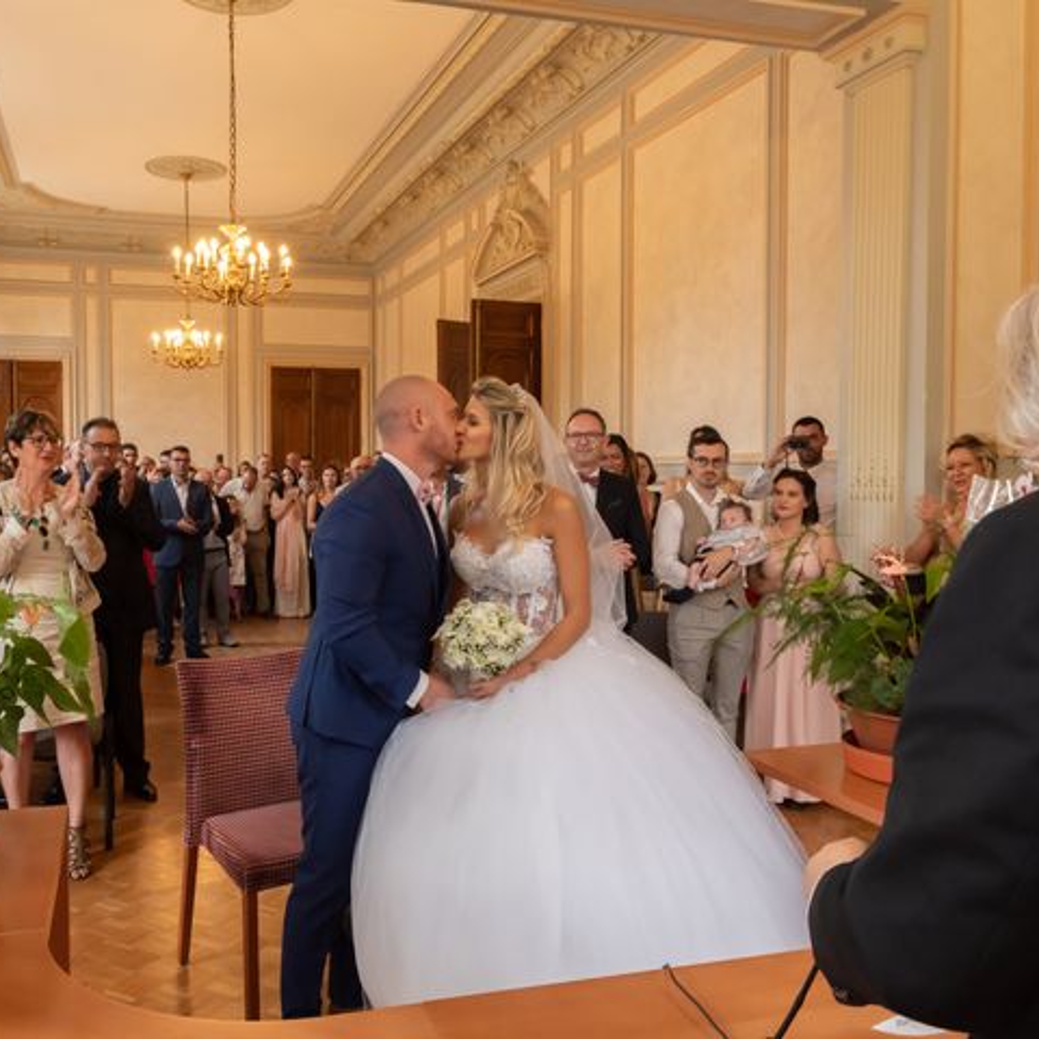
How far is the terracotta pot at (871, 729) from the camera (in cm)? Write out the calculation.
Endpoints: (843, 710), (899, 721)
True size ≈ 11.1 cm
Size in pixels = √((899 − 843)² + (721 − 710)²) = 57 px
Focal length ≈ 1070 px
Distance from the camera = focal length × true size / size in pixels = 1070 × 11.1 / 57 = 208.4 cm
